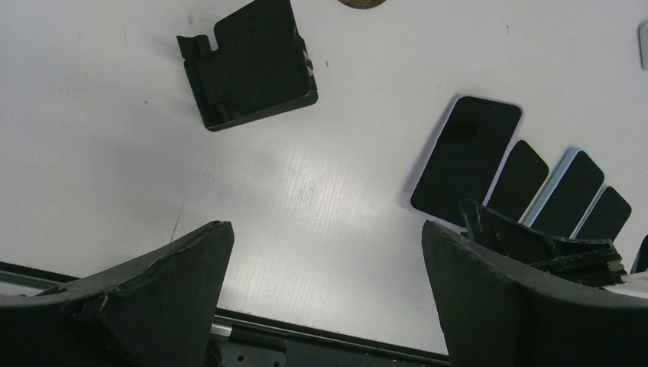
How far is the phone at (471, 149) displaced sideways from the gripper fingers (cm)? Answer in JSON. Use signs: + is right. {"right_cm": 16.6}
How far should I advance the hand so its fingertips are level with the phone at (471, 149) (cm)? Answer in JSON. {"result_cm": 19.9}
